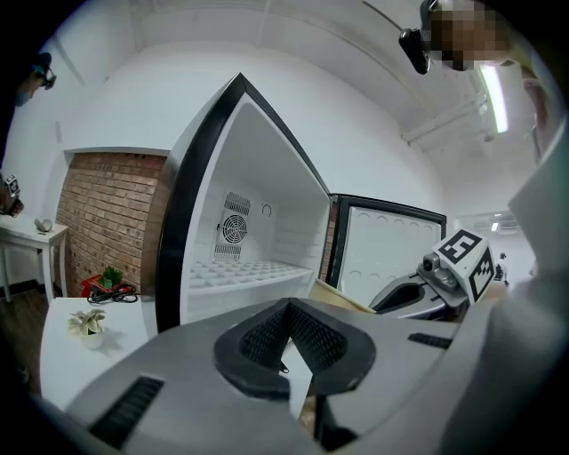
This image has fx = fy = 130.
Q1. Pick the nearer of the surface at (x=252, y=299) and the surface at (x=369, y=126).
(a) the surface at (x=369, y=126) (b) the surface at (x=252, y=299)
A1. b

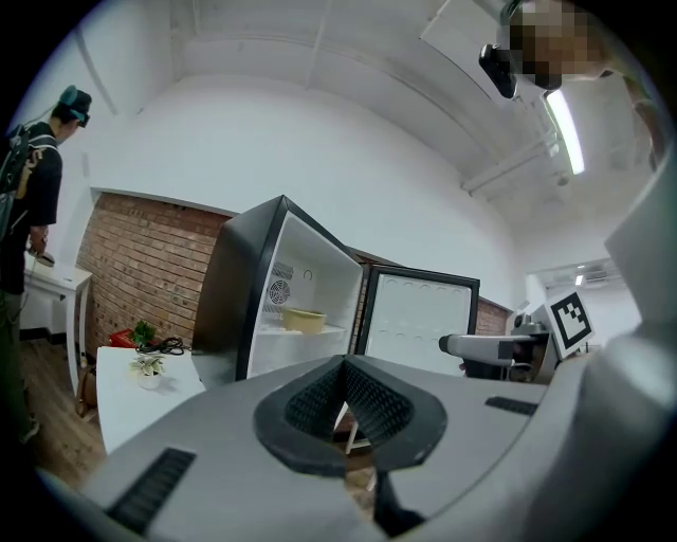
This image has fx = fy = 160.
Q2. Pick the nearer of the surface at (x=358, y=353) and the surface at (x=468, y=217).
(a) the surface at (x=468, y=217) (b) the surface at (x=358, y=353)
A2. b

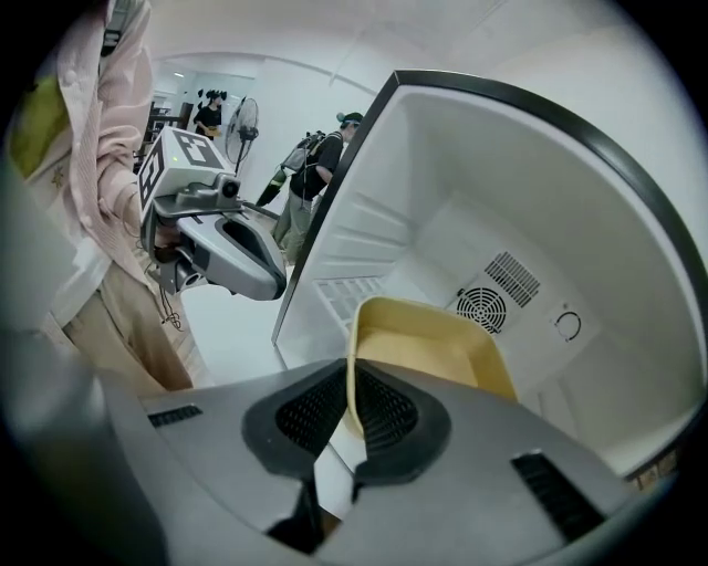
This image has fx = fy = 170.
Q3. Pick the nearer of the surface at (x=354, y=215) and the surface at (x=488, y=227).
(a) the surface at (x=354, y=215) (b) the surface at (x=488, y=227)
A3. a

